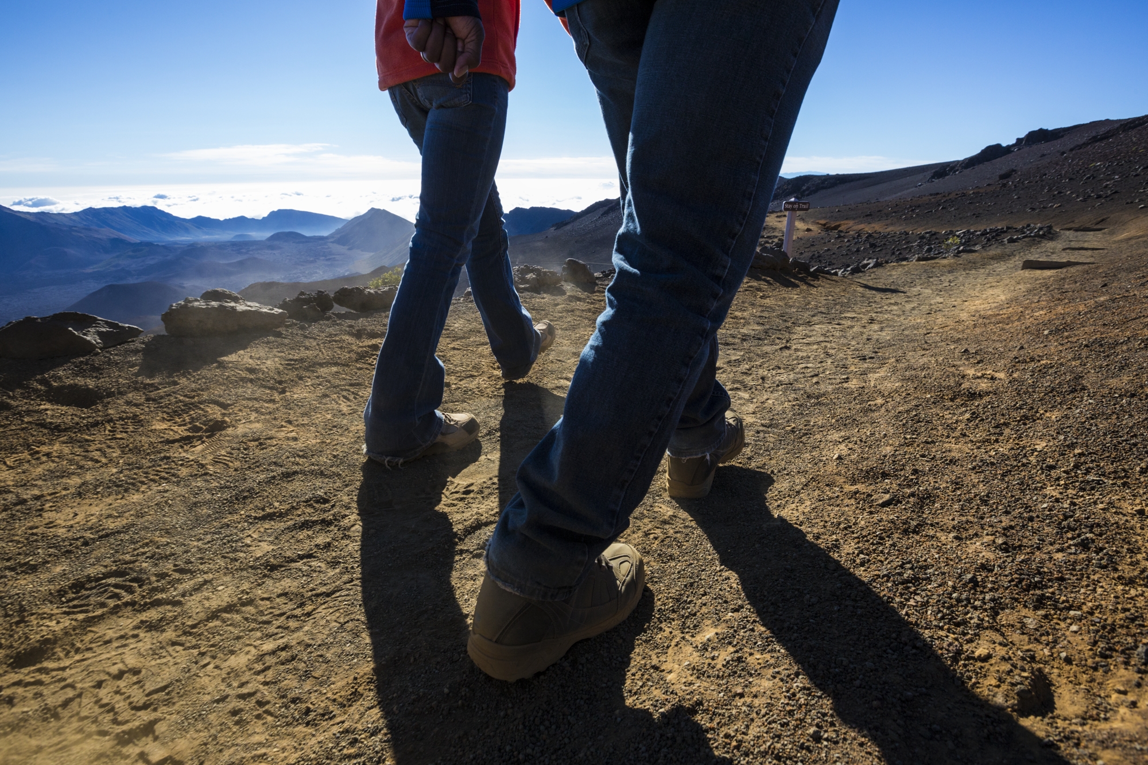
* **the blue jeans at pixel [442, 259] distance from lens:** 133.1 cm.
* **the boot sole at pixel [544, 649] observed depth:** 87.0 cm.
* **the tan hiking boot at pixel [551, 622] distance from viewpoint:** 86.8 cm.
